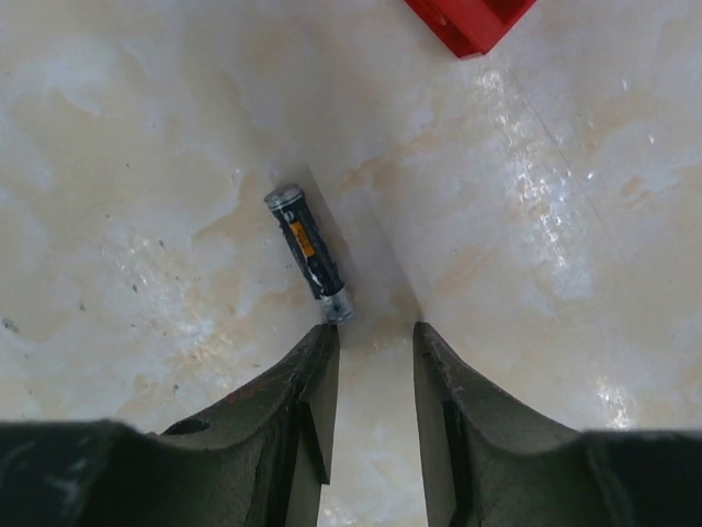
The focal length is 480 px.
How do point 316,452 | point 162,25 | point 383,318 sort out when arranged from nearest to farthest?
point 316,452, point 162,25, point 383,318

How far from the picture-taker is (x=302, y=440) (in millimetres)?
86

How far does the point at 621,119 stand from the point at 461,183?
1.82 inches

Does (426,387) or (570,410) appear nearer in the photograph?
(426,387)

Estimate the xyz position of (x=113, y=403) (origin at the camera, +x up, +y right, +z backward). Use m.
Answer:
(-0.048, -0.082, -0.168)

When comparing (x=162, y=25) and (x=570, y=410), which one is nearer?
(x=162, y=25)

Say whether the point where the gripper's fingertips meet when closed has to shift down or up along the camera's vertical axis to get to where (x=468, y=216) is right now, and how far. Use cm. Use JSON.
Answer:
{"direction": "up", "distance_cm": 3.5}

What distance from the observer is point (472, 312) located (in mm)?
146

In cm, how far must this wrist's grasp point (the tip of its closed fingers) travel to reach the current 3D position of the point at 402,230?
3.4

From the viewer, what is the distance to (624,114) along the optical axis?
12.3 centimetres

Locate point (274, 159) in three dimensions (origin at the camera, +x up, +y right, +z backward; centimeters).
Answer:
(2.9, -2.1, -13.5)

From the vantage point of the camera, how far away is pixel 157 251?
147 millimetres

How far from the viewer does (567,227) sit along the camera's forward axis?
0.14m

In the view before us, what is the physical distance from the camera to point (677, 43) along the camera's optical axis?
11.6 centimetres

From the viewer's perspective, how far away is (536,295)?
0.14 m

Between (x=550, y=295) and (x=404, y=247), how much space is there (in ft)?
0.16

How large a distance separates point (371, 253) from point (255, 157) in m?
0.04

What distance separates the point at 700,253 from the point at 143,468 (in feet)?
0.51

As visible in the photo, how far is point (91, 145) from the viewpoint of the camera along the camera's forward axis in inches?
5.40

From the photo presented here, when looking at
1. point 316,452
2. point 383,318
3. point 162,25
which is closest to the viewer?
point 316,452

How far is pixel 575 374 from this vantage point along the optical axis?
152 millimetres

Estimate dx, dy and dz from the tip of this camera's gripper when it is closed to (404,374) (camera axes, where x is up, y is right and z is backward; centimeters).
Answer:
(-1.5, 1.1, -0.8)

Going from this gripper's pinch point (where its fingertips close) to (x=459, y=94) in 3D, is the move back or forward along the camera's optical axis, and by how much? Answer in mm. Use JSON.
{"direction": "back", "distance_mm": 24}

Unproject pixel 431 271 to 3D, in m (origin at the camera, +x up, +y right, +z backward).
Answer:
(-0.003, 0.025, -0.143)

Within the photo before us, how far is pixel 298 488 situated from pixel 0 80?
132mm

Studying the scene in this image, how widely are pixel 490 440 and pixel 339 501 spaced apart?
137mm
